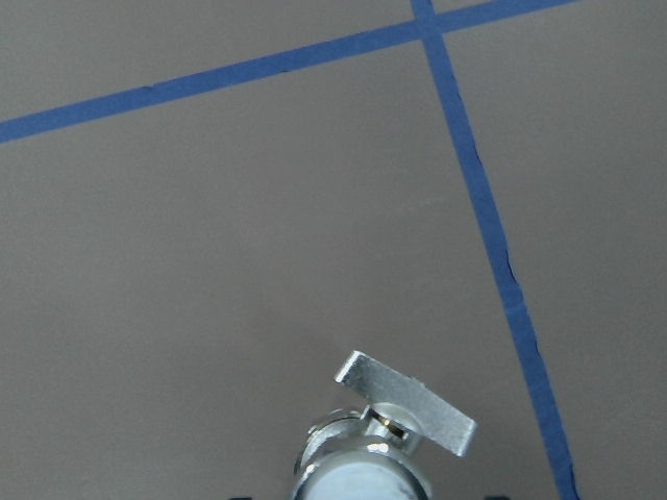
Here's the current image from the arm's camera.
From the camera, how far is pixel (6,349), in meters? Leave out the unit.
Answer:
0.218
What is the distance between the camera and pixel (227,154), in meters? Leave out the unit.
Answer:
0.228
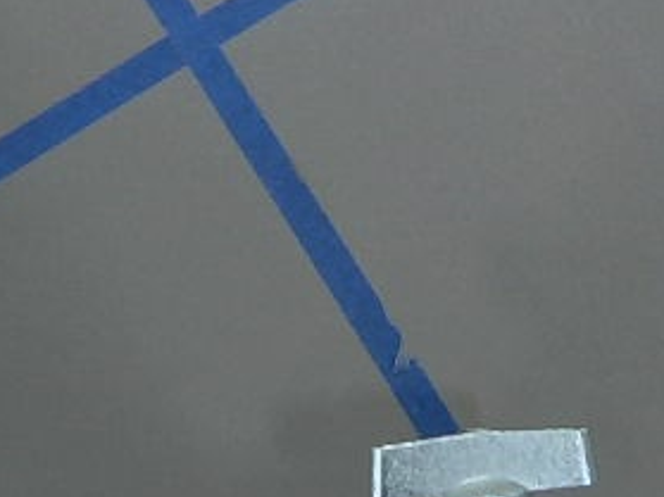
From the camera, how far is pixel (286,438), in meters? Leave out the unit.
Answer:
0.293
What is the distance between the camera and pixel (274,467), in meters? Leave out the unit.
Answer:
0.293
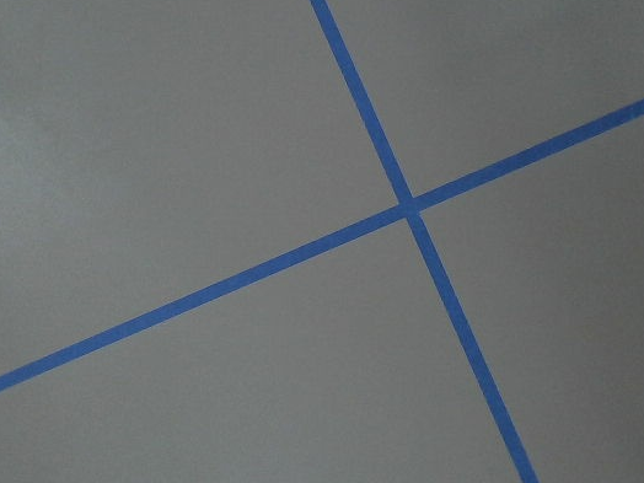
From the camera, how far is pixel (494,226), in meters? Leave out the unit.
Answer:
0.396
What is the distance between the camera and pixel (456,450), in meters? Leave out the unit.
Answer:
0.397
